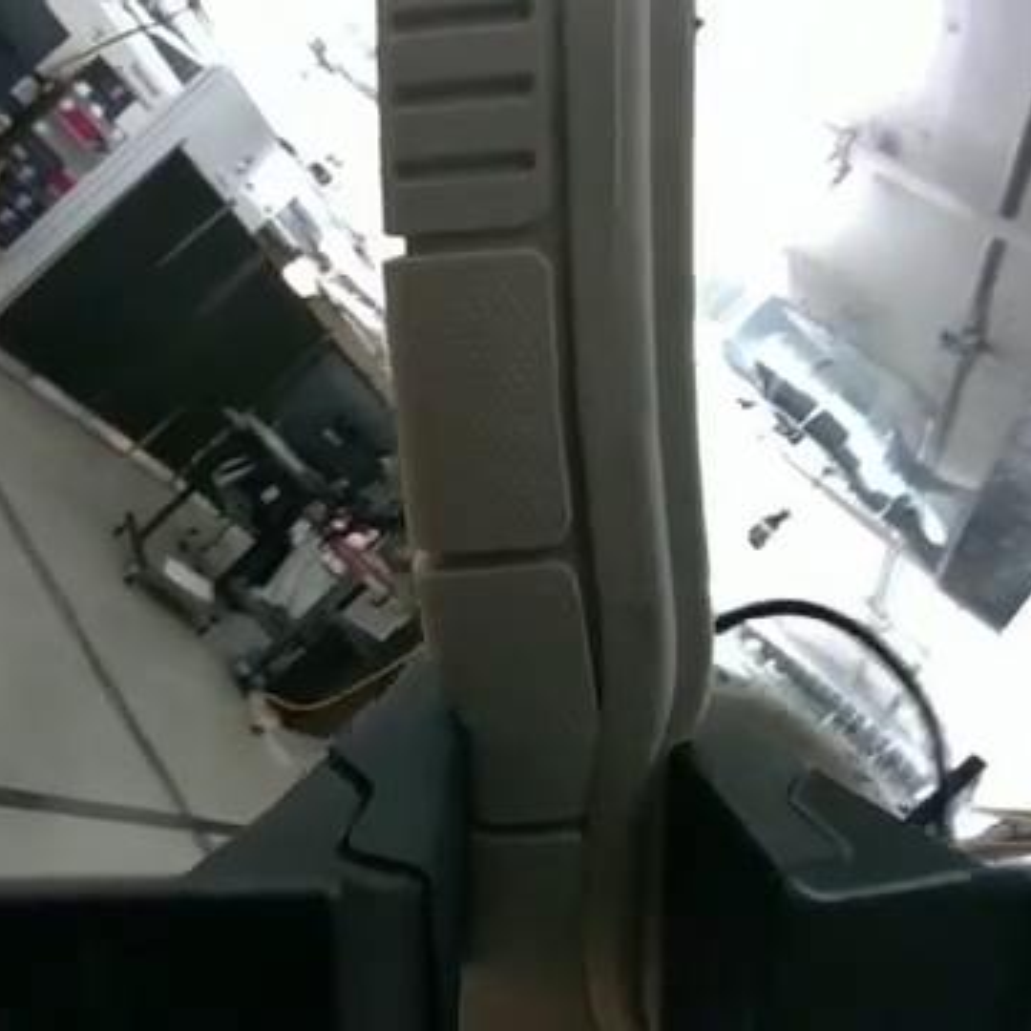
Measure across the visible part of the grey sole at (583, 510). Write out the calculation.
True size ≈ 2.4 cm
Endpoints: (410, 515), (697, 507)
Apparent size = √((697 − 410)² + (515 − 507)²) = 287 px
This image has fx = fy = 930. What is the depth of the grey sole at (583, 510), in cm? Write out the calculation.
Depth = focal length × true size ÷ apparent size = 930 × 2.4 ÷ 287 = 7.8 cm
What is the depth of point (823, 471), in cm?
430.1
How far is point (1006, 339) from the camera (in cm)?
335.0
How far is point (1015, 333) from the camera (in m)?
3.299
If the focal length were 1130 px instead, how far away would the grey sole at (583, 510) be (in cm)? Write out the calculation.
Depth = focal length × true size ÷ apparent size = 1130 × 2.4 ÷ 287 = 9.4 cm
